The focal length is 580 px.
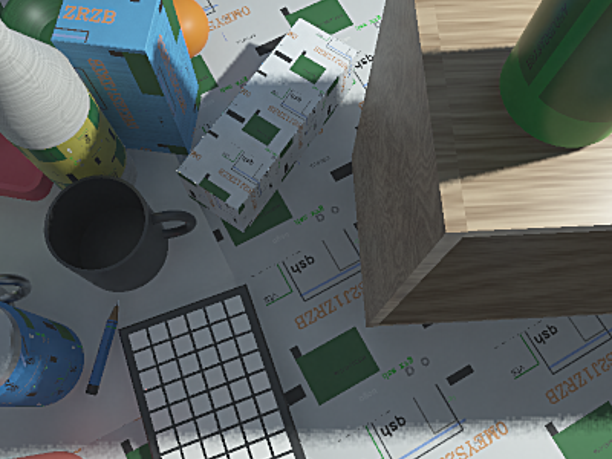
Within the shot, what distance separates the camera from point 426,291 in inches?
22.75

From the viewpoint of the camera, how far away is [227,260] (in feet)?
1.949

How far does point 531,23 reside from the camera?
9.77 inches

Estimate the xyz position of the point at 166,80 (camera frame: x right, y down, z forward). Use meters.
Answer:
(-0.123, -0.131, 0.505)

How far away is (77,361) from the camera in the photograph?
0.538m

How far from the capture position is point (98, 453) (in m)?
0.538

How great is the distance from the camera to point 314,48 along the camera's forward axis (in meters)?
0.586

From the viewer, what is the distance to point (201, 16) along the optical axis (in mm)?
620

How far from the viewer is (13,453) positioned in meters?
0.537

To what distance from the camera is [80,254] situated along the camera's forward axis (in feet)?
1.932

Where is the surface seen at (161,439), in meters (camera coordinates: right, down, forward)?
(-0.130, 0.189, 0.526)
